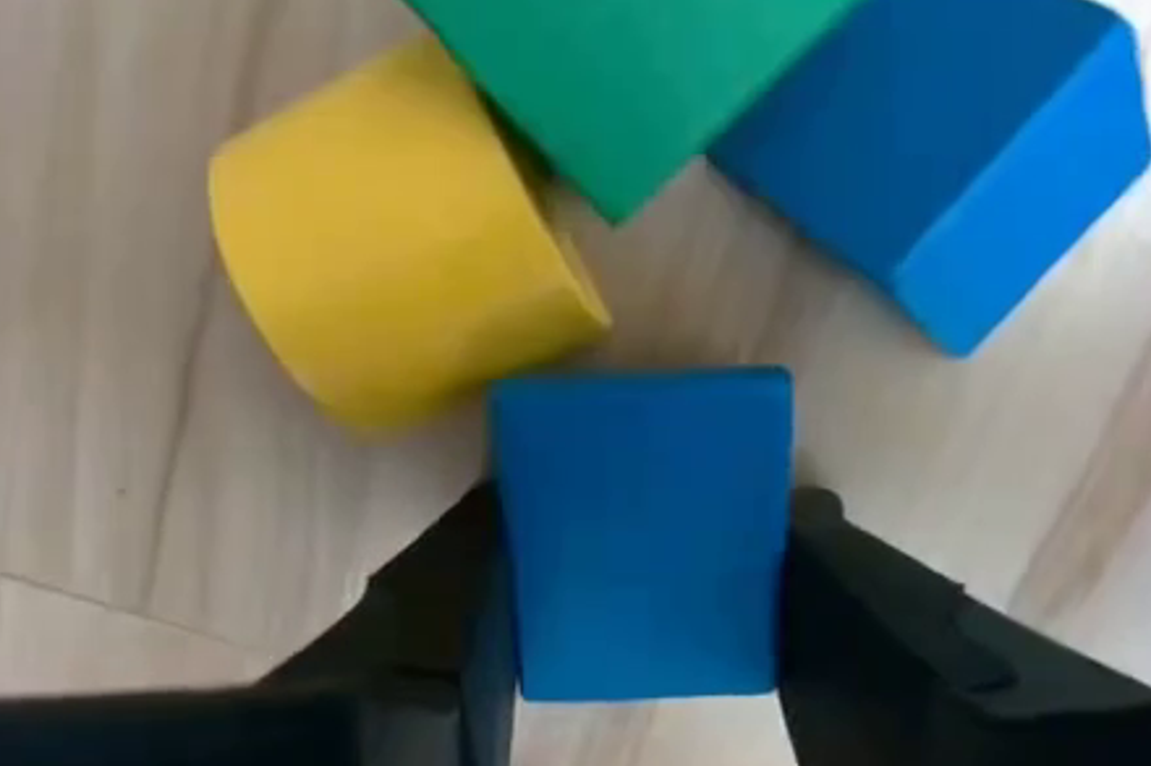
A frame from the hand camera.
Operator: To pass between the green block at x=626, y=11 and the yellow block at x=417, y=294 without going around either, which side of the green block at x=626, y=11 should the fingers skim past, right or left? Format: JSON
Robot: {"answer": "left"}
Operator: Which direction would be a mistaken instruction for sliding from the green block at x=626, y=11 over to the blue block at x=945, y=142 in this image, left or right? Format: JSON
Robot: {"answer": "left"}
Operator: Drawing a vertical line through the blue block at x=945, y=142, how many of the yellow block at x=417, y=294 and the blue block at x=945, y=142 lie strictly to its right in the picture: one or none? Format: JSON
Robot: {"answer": "none"}
